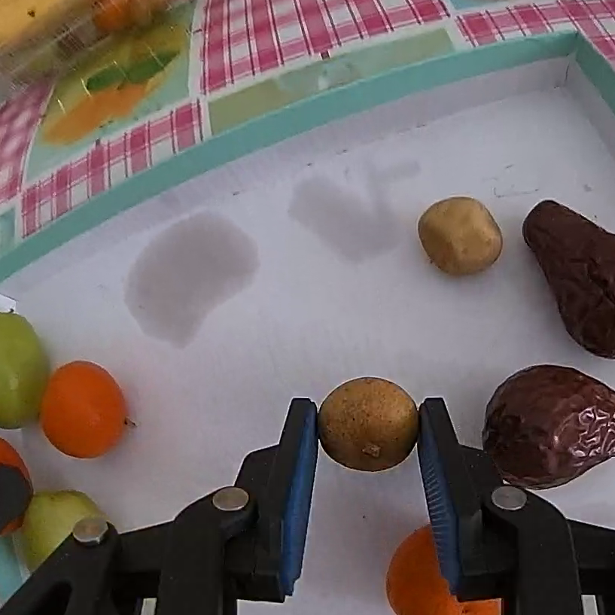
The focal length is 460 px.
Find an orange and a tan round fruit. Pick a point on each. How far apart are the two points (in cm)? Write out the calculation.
Orange: at (421, 600), depth ~ 10.0 cm
Tan round fruit: at (366, 420), depth ~ 11.2 cm
Offset in the image plane ~ 5.0 cm
Depth offset = 11.2 - 10.0 = 1.2 cm
Distance = sqrt(offset in the image plane**2 + depth offset**2) = sqrt(5.0**2 + 1.2**2) = 5.1 cm
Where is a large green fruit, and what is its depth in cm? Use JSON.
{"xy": [7, 369], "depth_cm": 14.3}
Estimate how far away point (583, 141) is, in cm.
15.8
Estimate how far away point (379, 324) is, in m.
0.152
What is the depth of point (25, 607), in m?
0.045
